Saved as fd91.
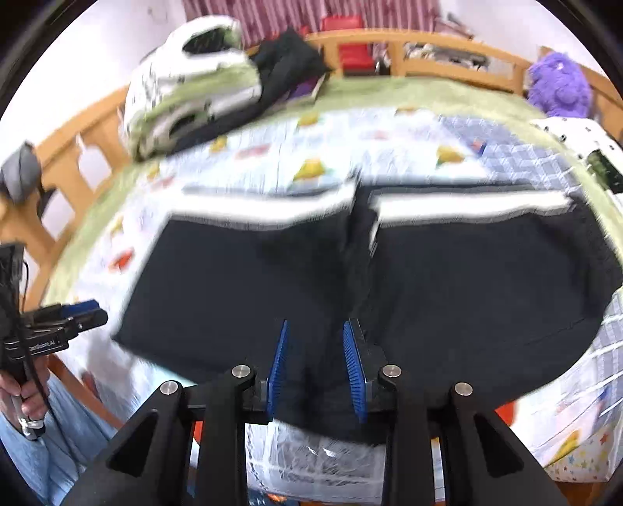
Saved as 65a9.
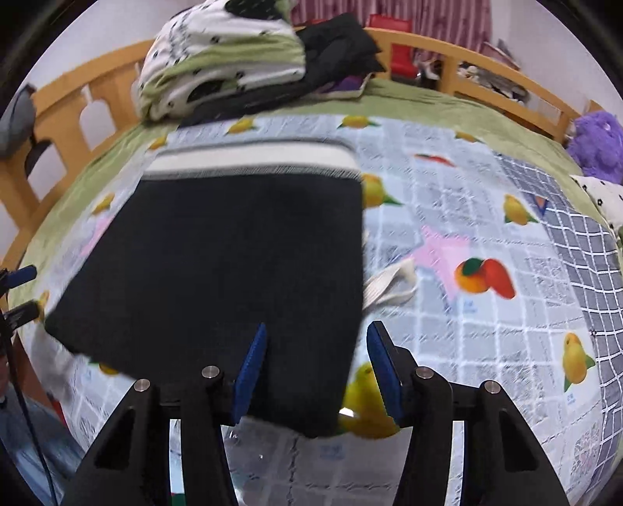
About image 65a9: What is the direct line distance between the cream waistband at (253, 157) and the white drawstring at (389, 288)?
18.3 centimetres
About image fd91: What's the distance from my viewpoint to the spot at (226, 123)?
59.3 centimetres
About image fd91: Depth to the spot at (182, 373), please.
19.4 centimetres
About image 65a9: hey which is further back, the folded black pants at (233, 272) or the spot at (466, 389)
The folded black pants at (233, 272)
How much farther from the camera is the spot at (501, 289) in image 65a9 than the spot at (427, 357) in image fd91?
2.9 centimetres
